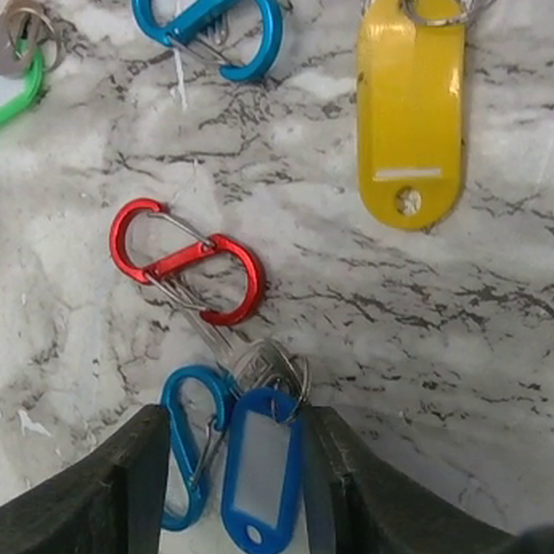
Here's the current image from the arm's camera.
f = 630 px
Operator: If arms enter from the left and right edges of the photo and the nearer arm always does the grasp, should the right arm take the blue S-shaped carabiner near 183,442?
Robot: No
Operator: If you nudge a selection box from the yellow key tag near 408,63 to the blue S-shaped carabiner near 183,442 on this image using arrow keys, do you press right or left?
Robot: Left
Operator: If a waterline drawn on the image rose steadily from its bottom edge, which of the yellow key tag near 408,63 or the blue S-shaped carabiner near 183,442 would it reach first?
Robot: The blue S-shaped carabiner
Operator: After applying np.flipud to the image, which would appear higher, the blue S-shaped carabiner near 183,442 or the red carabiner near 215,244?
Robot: The blue S-shaped carabiner
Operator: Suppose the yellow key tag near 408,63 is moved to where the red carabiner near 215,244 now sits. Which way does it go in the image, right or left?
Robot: Left
